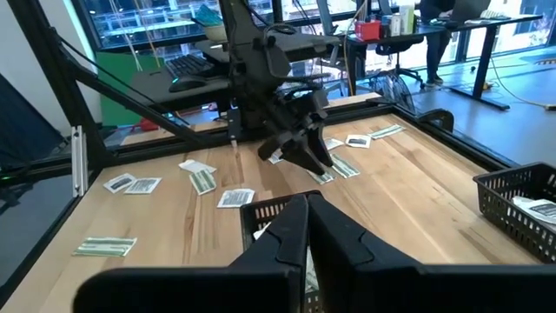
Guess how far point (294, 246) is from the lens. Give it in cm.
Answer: 6.6
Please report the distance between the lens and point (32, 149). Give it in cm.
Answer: 250.5
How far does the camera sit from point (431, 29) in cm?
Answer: 225.9
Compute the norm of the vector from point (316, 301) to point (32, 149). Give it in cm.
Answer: 321.1
